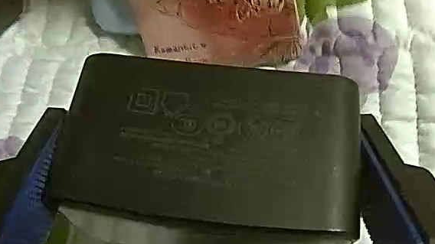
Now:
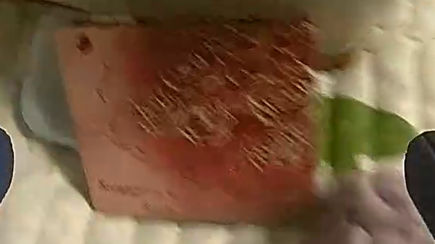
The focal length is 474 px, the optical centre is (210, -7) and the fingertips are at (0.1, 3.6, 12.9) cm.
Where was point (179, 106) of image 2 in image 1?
out of view
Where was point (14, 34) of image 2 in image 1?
out of view
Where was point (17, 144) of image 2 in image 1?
[92, 39]
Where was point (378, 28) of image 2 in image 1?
out of view
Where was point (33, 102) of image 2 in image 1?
[103, 2]
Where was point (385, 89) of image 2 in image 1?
out of view
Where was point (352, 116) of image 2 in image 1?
out of view
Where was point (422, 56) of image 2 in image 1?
out of view
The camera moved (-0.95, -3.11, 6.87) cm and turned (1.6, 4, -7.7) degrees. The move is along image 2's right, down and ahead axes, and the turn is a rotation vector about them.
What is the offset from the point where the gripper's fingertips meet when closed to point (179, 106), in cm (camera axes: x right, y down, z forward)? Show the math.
Same point in image 1: out of view, so can't triangulate
Depth by eye ≈ 11.7 cm
Right of the camera = (x - centre x) · depth / focal length = (179 - 210) · 11.7 / 474 = -0.8 cm
Down from the camera = (y - centre y) · depth / focal length = (106 - (-7)) · 11.7 / 474 = 2.8 cm
Offset = (right, down, depth) - fingertips = (-0.8, 2.8, 11.7) - (0.1, 3.6, 12.9) = (-0.9, -0.8, -1.2) cm
Is that point where the fingertips would close? maybe
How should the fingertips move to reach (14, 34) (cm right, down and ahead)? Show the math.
Same point in image 1: out of view, so can't triangulate
Depth by eye ≈ 16.8 cm
Right of the camera ≈ -7.4 cm
Down from the camera ≈ 1.6 cm
Offset = (right, down, depth) - fingertips = (-7.4, 1.6, 16.8) - (0.1, 3.6, 12.9) = (-7.5, -2.0, 3.9) cm
Is that point where the fingertips would close? no
